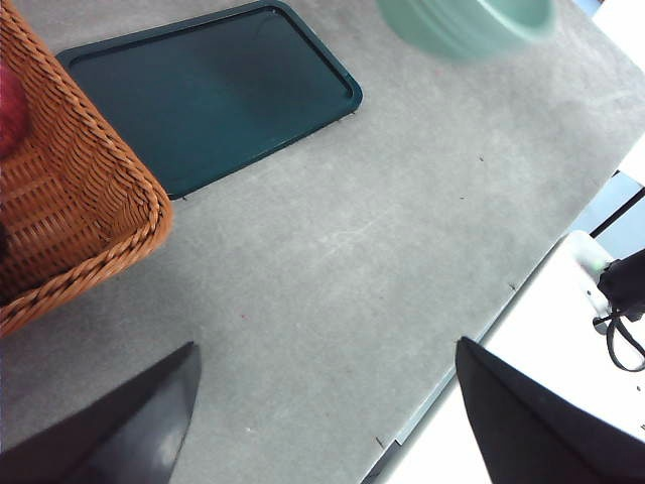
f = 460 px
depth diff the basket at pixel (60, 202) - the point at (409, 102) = -21 centimeters.
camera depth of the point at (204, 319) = 34 centimeters.
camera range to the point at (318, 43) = 52 centimeters.
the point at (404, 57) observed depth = 58 centimeters.
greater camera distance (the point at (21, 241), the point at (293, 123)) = The point at (293, 123).
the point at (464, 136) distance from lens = 55 centimeters.
